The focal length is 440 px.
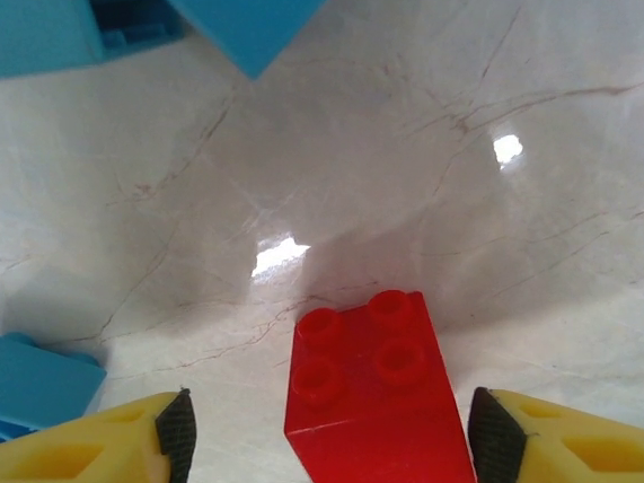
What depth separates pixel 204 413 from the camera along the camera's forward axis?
12.2cm

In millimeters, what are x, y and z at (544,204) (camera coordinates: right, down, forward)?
(46, -8, 90)

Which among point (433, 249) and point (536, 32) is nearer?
point (536, 32)

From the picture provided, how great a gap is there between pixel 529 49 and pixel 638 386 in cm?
9.5

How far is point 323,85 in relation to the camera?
80 mm

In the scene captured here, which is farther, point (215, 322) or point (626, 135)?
point (215, 322)

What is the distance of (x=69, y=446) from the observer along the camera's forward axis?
0.069 m

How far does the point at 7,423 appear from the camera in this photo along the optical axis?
0.310ft

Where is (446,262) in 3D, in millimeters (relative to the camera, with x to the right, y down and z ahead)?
(27, 5, 97)

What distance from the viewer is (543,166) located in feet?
0.283

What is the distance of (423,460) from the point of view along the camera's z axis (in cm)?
8.1

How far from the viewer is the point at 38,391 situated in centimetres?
9.7

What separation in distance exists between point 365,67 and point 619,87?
0.046 m

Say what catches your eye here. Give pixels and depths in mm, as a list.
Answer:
- red brick (369, 369): 85 mm

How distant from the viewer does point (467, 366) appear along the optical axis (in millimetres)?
112

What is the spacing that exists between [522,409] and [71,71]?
0.330ft

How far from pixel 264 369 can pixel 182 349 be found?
0.070 feet

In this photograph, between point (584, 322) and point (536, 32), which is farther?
point (584, 322)
